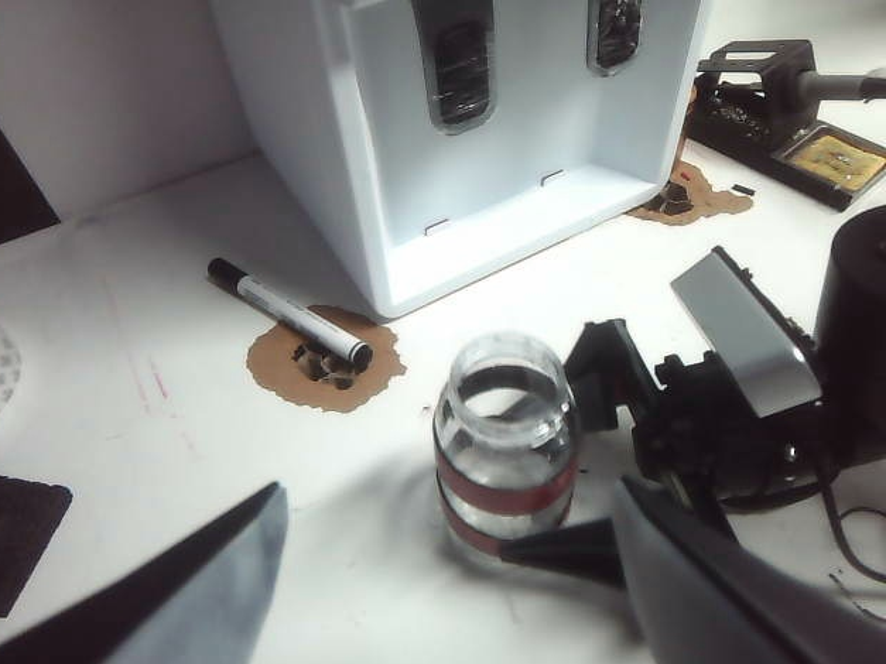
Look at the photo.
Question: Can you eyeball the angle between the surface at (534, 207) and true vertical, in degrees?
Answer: 87 deg.

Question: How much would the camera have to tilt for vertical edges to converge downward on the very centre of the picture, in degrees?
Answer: 39 deg.

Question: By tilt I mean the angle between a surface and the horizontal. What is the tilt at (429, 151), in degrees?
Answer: 85 deg.

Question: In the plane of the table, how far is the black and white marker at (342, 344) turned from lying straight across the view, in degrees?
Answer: 37 deg.

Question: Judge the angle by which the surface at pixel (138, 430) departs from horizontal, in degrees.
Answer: 0 deg.

